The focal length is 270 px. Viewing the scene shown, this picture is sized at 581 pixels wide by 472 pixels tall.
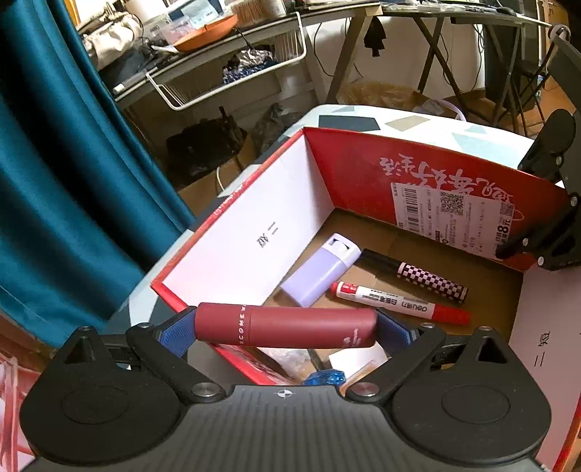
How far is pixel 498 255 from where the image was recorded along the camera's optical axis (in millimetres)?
203

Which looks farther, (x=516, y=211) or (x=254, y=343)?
(x=516, y=211)

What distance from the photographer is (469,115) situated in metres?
1.210

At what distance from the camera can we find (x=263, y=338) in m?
0.126

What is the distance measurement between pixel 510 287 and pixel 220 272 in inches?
11.35

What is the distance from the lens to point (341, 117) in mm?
522

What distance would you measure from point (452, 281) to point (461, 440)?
24.0cm

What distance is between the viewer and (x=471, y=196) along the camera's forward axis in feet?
0.631

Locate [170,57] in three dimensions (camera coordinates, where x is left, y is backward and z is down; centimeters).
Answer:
(25.7, -45.8, -41.7)

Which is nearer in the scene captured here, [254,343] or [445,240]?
[254,343]

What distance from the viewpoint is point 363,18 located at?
0.467 meters

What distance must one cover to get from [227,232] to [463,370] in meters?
0.205

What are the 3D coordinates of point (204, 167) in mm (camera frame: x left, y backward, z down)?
(251, -791, -239)

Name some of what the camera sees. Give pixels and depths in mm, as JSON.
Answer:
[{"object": "red box", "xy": [429, 171], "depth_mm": 208}, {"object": "maroon tube", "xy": [285, 325], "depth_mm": 127}]

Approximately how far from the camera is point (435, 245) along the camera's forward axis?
266 millimetres

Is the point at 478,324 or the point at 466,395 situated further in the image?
the point at 478,324

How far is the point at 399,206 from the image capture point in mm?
261

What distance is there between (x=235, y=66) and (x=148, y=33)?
340 millimetres
